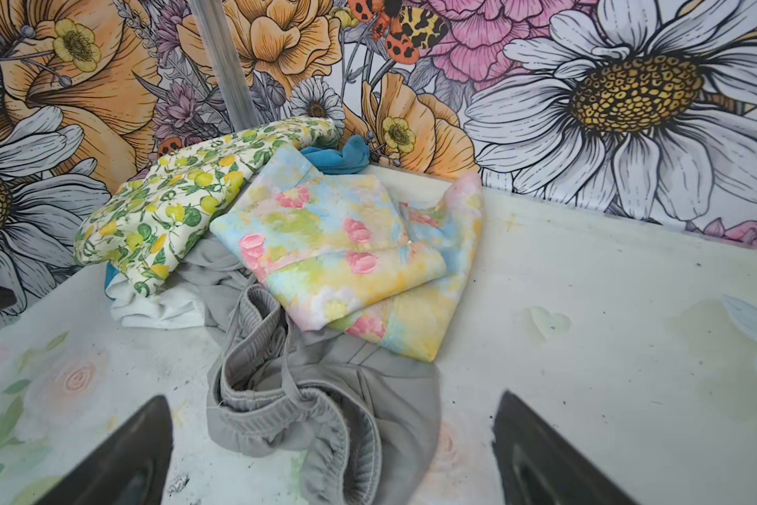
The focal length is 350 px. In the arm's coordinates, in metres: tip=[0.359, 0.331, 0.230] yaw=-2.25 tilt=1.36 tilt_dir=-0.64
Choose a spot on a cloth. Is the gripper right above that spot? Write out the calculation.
Cloth: pixel (335, 159)
Where the gripper would land: below the image
Gap right in the image ≈ -0.019 m
Gap up in the image ≈ 0.372 m
Image right, in the arm's axes = (cos(yaw), sin(yaw)) = (cos(-2.25), sin(-2.25)) = (-0.628, -0.778)
Image up, in the arm's axes = (-sin(yaw), cos(yaw)) = (0.778, -0.628)
Move = gap right * image right + gap up * image up = -0.019 * (-0.628, -0.778) + 0.372 * (0.778, -0.628) = (0.301, -0.219) m
Target = tip + move = (0.359, 0.331) + (0.301, -0.219) = (0.660, 0.112) m
Distance to move = sqrt(0.301^2 + (-0.219)^2) = 0.372 m
Lined up (within 0.02 m)? 0.372 >= 0.02, so no
